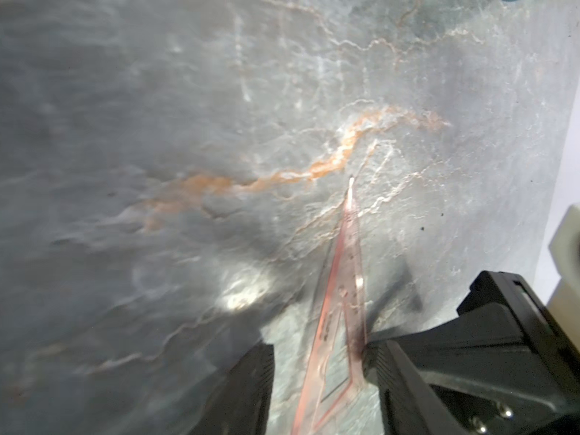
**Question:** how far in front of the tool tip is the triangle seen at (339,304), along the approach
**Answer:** The triangle seen at (339,304): 2.8cm.

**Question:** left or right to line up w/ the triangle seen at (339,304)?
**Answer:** It's right for the triangle seen at (339,304).

